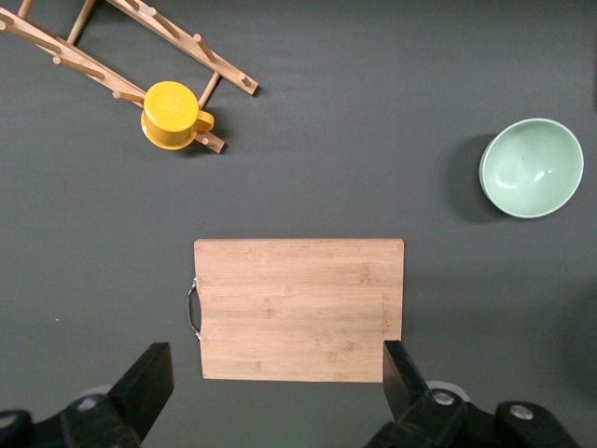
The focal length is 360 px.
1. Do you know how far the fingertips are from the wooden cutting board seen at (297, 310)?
Around 42.5 cm
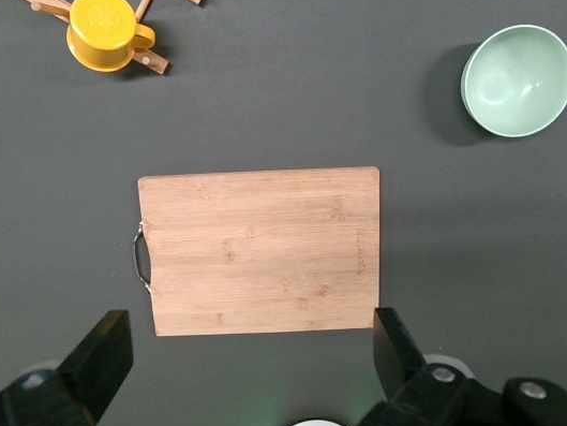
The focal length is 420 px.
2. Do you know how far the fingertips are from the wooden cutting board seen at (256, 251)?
Around 42.6 cm
